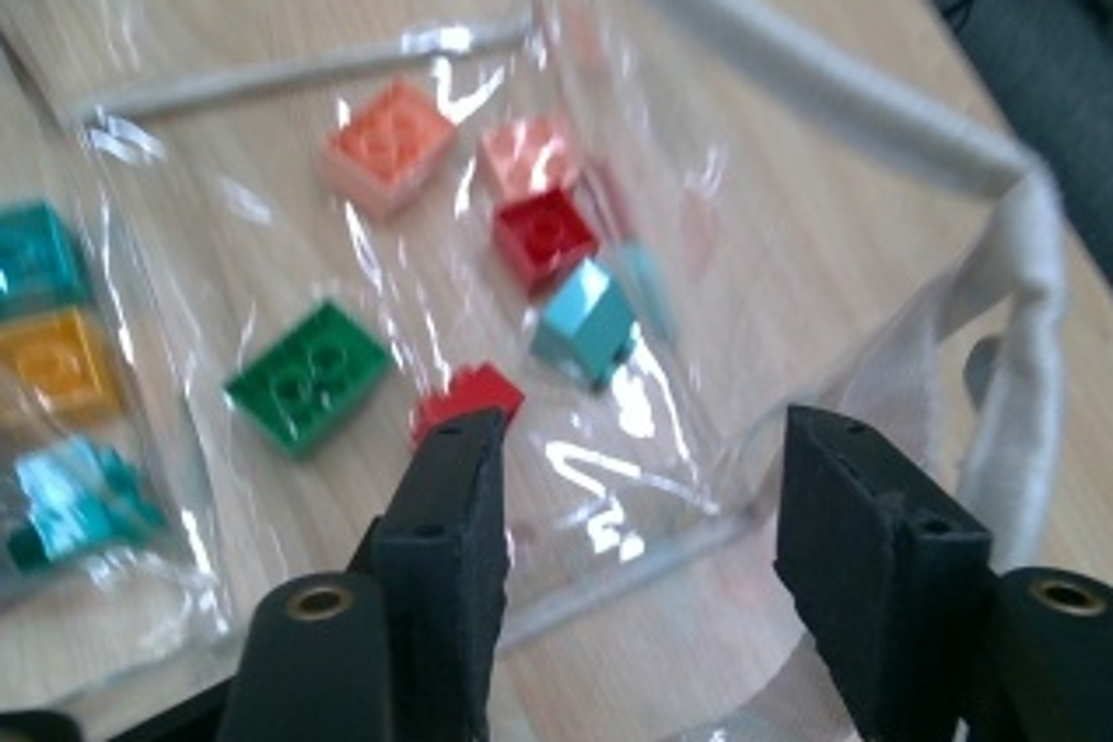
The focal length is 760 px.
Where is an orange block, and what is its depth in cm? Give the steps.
Location: (47, 348)
Edges: (33, 321), (65, 417)
Apparent size = sqrt((65 - 33)^2 + (417 - 321)^2) = 101 px
Real size ≈ 3.3 cm
Distance = focal length * real size / apparent size = 760 * 3.3 / 101 = 24.8 cm
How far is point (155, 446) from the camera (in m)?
0.259
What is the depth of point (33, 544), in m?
0.217
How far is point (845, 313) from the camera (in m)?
0.337
